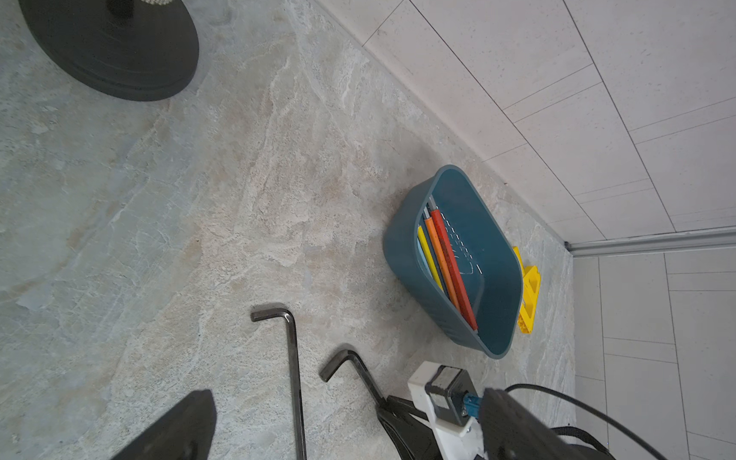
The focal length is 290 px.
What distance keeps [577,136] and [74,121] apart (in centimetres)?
65.0

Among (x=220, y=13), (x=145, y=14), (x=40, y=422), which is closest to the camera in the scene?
(x=40, y=422)

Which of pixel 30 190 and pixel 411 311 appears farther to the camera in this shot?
pixel 411 311

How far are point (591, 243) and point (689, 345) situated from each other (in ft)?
0.857

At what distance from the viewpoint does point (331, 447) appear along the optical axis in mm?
286

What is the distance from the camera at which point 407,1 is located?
1.210 feet

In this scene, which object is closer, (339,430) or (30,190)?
(30,190)

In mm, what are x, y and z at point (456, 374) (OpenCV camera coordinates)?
(79, 124, 264)

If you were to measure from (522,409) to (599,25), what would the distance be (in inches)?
17.74

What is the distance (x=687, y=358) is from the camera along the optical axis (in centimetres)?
64.1

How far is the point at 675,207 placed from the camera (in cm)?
62.7

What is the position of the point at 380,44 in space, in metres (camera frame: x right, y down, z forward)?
(0.015, -0.249, 0.421)

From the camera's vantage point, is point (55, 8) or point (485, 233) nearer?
point (55, 8)

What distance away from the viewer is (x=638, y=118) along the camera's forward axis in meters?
0.464

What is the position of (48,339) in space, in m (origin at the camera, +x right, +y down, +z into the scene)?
(-0.207, 0.066, 0.169)

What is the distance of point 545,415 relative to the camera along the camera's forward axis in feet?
1.942

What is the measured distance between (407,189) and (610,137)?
0.361 meters

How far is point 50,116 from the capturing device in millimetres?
187

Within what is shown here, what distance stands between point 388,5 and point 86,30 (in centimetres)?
31.8

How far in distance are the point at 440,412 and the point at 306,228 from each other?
21.3 cm

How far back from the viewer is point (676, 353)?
653mm

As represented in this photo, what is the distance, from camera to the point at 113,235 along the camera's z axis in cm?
19.9

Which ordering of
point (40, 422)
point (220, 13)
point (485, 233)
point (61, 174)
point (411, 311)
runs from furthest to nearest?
point (485, 233)
point (411, 311)
point (220, 13)
point (61, 174)
point (40, 422)
